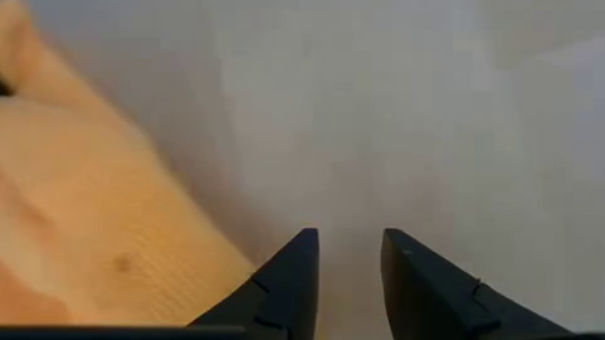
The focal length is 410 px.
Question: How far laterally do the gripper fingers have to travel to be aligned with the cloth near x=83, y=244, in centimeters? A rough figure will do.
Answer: It comes to 8 centimeters to the left.

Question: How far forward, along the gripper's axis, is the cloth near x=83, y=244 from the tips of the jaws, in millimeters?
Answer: The cloth near x=83, y=244: 11 millimeters.

